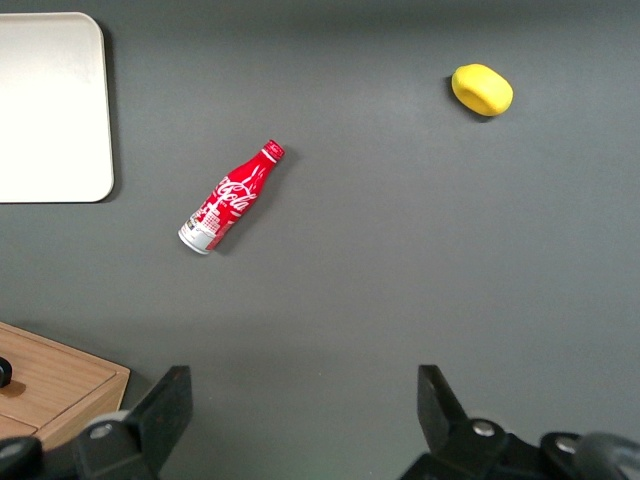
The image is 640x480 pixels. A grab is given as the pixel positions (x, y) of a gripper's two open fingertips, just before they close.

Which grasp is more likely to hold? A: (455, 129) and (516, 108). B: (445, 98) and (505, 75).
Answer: B

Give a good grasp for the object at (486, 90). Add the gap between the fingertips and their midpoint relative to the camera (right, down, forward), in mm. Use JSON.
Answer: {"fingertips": [[462, 114], [493, 63]], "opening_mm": 79, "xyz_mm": [210, -208, 526]}

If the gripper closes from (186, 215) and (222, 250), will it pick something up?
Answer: No

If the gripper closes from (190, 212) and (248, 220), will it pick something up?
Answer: Yes

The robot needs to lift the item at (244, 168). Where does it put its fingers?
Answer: [[218, 178], [255, 213]]

